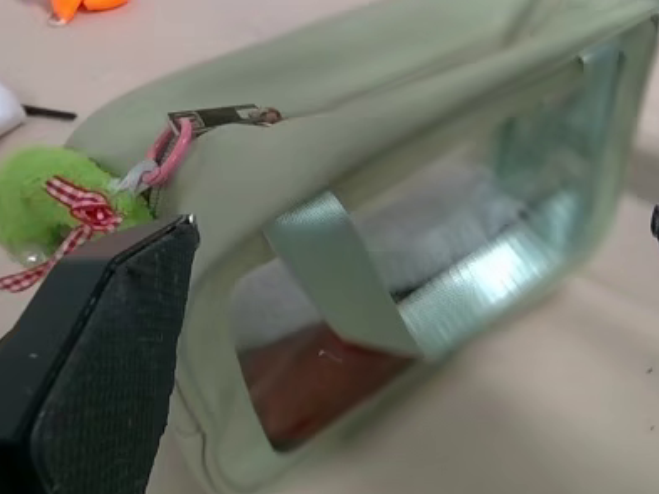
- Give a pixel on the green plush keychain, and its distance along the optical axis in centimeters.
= x=42, y=200, 21 cm
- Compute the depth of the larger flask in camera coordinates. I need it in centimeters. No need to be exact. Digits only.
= Not in frame.
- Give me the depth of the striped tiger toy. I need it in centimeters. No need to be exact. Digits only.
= No striped tiger toy visible.
